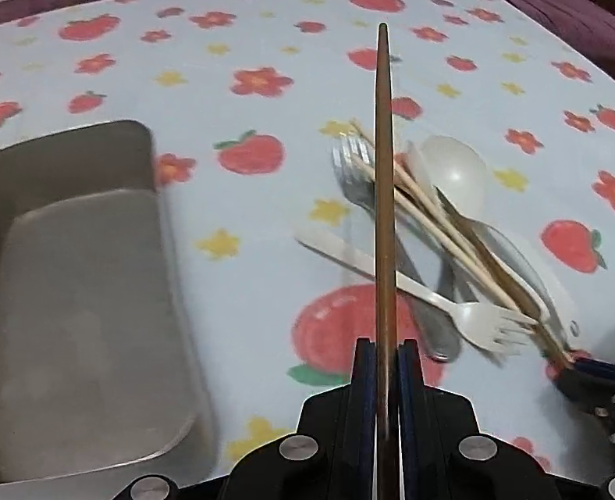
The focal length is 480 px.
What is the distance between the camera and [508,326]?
0.819 feet

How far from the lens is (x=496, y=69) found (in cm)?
47.8

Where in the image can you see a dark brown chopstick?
[384, 172]

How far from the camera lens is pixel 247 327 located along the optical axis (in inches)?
9.82

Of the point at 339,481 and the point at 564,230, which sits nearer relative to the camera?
the point at 339,481

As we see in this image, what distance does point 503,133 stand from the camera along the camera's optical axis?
388mm

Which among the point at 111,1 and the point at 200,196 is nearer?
the point at 200,196

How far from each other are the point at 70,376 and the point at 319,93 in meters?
0.306

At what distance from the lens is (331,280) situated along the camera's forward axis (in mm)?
273

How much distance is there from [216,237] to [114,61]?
0.929ft

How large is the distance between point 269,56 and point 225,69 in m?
0.050

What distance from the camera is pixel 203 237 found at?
0.952 feet

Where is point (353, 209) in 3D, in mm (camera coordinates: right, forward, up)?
(30, 312, 26)

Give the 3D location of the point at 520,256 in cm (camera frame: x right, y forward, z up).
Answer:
(12.5, 26.5, -0.5)

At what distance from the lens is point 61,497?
154mm

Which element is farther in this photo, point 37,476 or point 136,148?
point 136,148

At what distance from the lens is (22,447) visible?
192 mm

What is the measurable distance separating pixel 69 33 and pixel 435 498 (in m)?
0.617

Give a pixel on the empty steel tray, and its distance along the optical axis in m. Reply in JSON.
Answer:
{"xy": [76, 312], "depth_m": 0.246}
